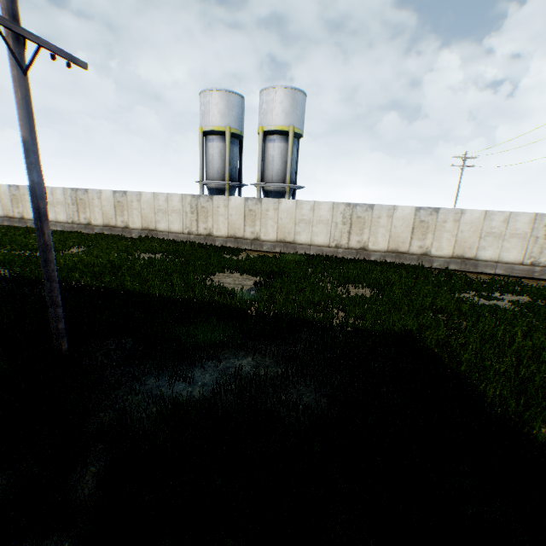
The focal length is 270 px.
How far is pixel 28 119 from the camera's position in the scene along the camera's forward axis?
175 inches

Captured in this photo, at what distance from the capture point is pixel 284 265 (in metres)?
13.6

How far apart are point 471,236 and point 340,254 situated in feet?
24.8

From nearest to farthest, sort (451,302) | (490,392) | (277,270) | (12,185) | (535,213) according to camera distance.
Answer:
(490,392), (451,302), (277,270), (535,213), (12,185)

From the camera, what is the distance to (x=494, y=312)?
9.72 meters

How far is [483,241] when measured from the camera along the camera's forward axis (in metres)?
16.1

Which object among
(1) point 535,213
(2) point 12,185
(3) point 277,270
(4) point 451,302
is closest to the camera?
(4) point 451,302

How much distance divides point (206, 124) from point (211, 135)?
0.90 metres

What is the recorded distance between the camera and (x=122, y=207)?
21719 millimetres

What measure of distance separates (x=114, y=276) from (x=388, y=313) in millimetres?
10241

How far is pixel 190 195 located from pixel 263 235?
6.19 m

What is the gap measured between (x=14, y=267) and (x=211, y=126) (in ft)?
60.7

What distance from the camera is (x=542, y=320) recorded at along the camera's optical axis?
29.9ft

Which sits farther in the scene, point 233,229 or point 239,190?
point 239,190

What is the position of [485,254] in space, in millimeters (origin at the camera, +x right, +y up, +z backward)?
(12621, 1088, -16188)

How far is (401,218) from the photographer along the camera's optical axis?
55.4 feet

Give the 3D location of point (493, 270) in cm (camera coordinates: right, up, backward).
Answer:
(1311, 13, -1623)

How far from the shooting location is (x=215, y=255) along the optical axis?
16.2m

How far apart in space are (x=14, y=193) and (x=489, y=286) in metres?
35.9

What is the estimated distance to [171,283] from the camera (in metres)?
10.3

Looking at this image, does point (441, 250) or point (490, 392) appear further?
point (441, 250)

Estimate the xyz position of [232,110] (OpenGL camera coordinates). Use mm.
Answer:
(-3579, 14353, -24109)

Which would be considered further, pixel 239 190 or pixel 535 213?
pixel 239 190
